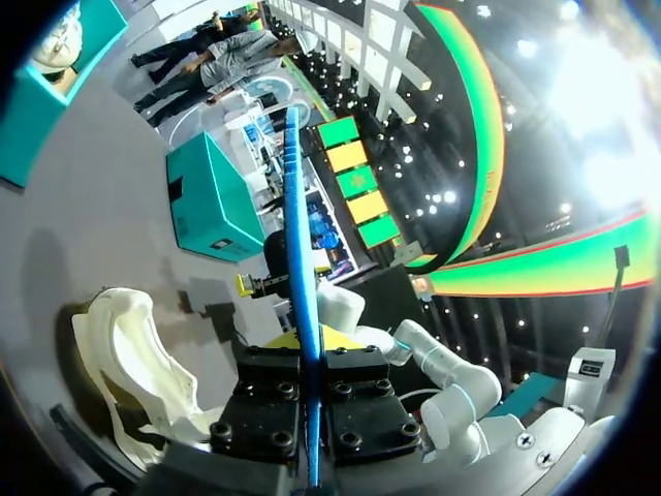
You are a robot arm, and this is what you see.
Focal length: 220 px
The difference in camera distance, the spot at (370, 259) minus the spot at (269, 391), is seven hundred twelve centimetres.
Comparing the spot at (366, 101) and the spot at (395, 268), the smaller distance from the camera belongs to the spot at (395, 268).
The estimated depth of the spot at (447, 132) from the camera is three hundred eighty-nine centimetres.
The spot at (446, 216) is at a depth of five hundred two centimetres.
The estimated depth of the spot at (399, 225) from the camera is seven hundred forty-one centimetres.
